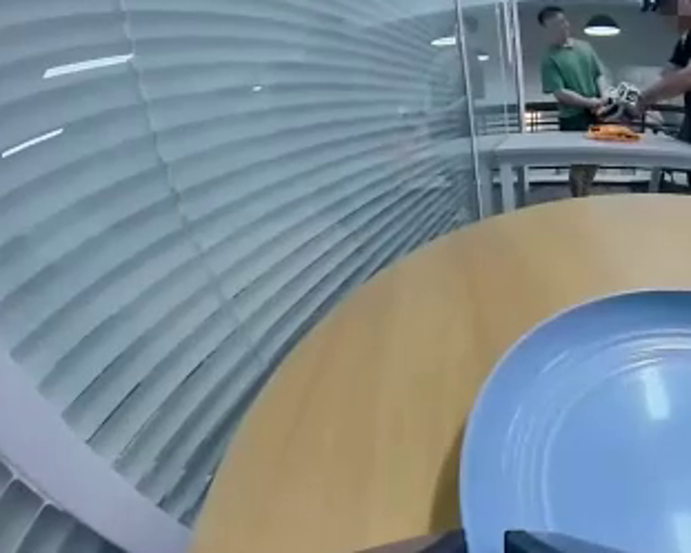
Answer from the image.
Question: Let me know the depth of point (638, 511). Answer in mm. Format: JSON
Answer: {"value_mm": 75}

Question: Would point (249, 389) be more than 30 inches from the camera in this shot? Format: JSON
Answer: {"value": false}

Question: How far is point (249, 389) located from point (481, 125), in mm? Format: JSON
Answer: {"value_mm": 1243}

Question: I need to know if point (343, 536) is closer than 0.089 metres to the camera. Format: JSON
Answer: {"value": false}

